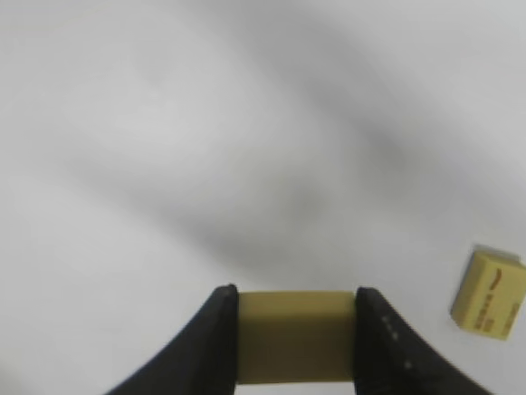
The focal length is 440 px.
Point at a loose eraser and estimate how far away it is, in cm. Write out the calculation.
Location: (490, 292)
Edges: (476, 334), (507, 253)
Span in pixels = sqrt((507 - 476)**2 + (334 - 253)**2) = 87 px
Physical span ~ 3.6 cm
Distance = focal length * physical span / span in pixels = 440 * 3.6 / 87 = 18.2 cm
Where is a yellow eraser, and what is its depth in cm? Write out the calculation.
Location: (295, 338)
Edges: (238, 337), (353, 337)
Span in pixels = 353 - 238 = 115 px
Physical span ~ 2.8 cm
Distance = focal length * physical span / span in pixels = 440 * 2.8 / 115 = 10.7 cm
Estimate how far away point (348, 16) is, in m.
0.16
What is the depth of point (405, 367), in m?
0.08
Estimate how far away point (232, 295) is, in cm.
11.1
